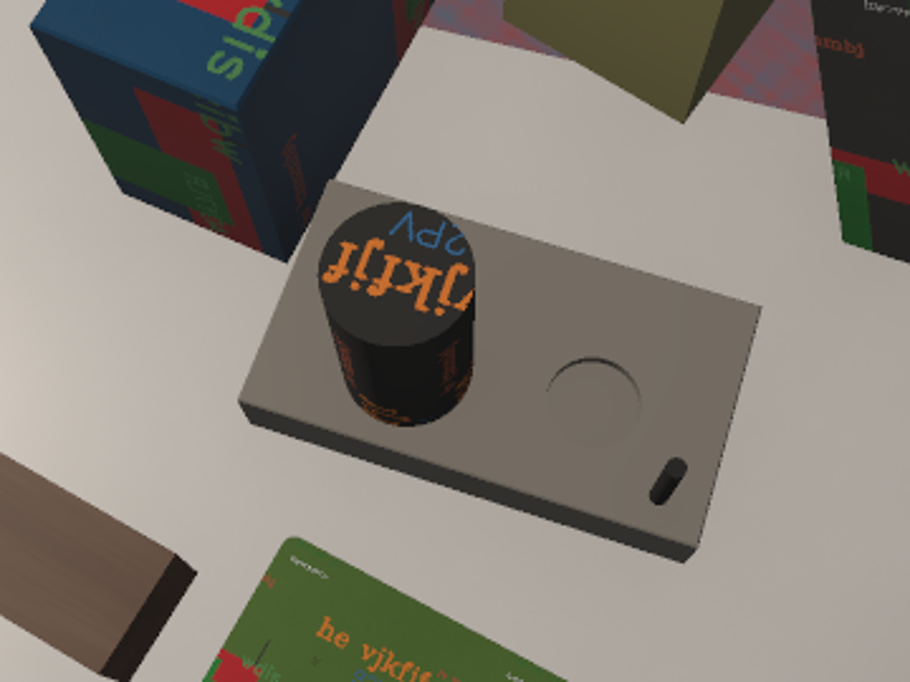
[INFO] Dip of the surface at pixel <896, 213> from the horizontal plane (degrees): 90°
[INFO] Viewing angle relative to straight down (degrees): 21°
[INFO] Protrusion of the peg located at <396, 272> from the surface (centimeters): 5.3 centimeters
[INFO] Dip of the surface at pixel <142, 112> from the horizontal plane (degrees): 90°
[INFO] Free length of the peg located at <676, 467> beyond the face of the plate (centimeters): 2.5 centimeters
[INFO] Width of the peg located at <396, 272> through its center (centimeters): 3.1 centimeters
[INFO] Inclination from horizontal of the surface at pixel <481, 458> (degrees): 0°
